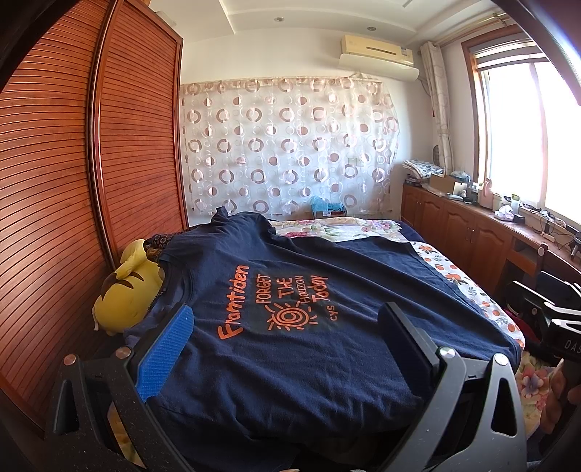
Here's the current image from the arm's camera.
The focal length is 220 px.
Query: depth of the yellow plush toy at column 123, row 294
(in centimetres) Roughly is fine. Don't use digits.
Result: fifty centimetres
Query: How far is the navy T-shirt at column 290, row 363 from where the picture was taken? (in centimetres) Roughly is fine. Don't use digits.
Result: twenty-five centimetres
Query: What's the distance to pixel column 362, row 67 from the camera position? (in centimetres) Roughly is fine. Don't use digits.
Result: one hundred fifty-five centimetres
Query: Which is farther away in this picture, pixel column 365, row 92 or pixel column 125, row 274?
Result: pixel column 365, row 92
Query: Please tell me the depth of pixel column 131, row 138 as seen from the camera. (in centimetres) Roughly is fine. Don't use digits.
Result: seventy-one centimetres
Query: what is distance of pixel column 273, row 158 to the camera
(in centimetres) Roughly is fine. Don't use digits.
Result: two hundred one centimetres
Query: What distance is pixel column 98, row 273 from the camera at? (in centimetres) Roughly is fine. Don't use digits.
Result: fifty-nine centimetres
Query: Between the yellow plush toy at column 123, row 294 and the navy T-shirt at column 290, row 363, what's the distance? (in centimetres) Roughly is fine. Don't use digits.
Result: fifty-three centimetres
